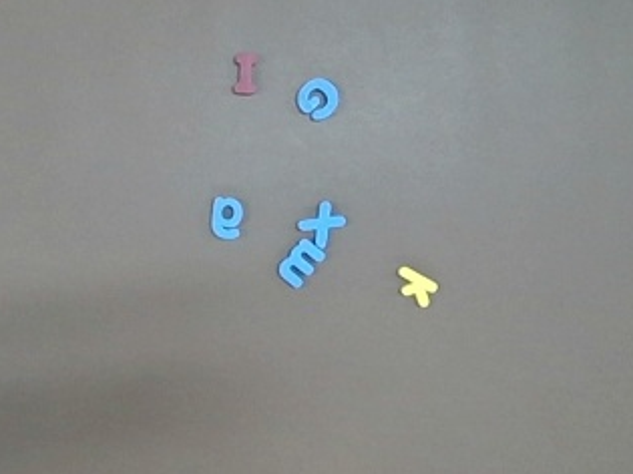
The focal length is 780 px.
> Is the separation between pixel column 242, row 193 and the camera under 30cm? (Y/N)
N.
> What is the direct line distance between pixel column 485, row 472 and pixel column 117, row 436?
Close to 306mm.
